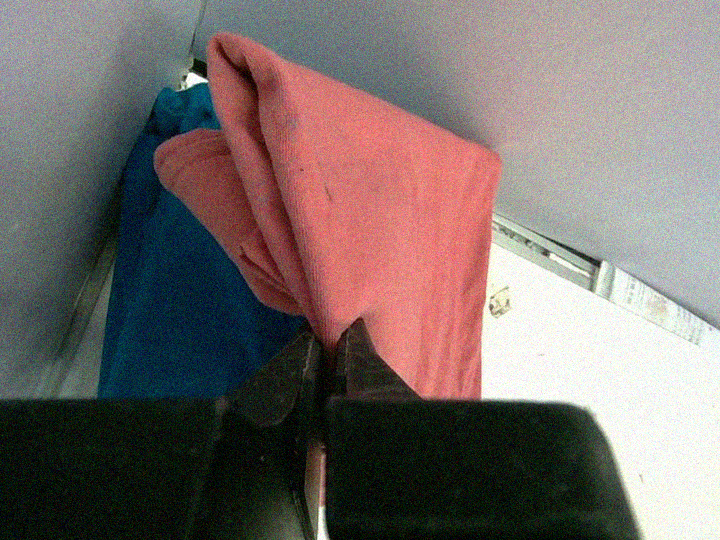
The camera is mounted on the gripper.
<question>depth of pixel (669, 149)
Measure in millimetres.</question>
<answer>274</answer>
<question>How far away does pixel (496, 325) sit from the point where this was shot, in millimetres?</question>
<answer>388</answer>
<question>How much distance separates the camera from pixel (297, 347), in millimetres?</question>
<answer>109</answer>
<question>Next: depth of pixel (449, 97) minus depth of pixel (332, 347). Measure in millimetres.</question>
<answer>155</answer>
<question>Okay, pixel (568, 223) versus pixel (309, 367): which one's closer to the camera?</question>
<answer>pixel (309, 367)</answer>
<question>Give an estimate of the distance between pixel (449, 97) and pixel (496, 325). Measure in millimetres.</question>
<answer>203</answer>
